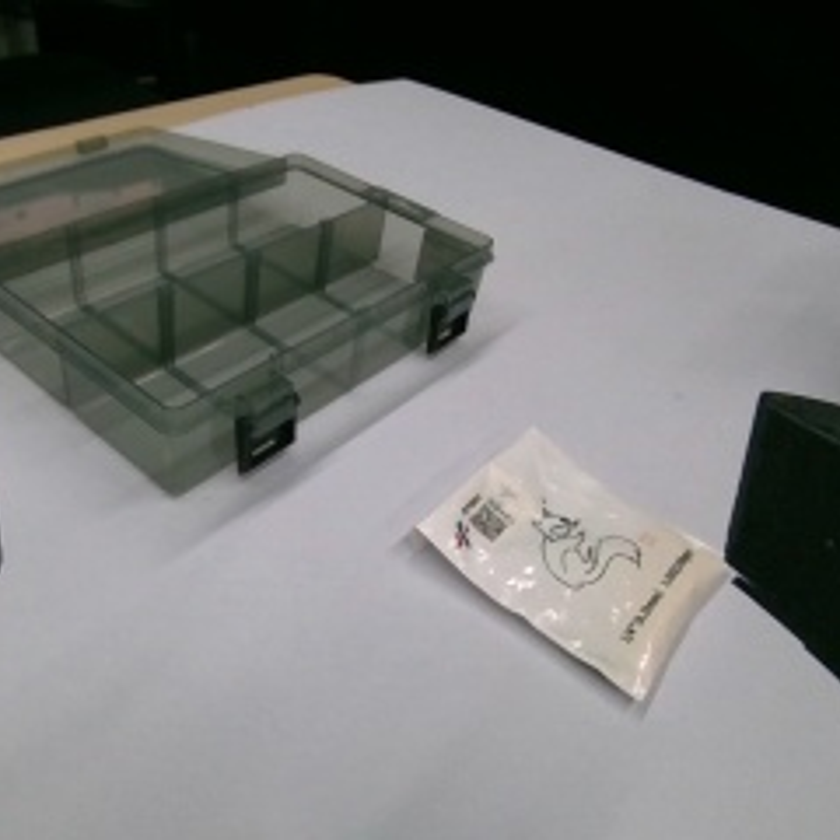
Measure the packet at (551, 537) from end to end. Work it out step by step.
True size: about 8.5 cm
Edge pixels: (469, 479), (685, 633)
Size in pixels = sqrt((685 - 469)^2 + (633 - 479)^2) = 265 px
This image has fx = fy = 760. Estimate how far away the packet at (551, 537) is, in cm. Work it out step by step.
Distance from the camera = focal length * true size / size in pixels = 760 * 8.5 / 265 = 24.4 cm
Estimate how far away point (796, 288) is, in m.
0.446
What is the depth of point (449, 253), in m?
0.374
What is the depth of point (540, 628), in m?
0.239
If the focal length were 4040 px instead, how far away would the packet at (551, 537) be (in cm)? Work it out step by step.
Distance from the camera = focal length * true size / size in pixels = 4040 * 8.5 / 265 = 129.6 cm
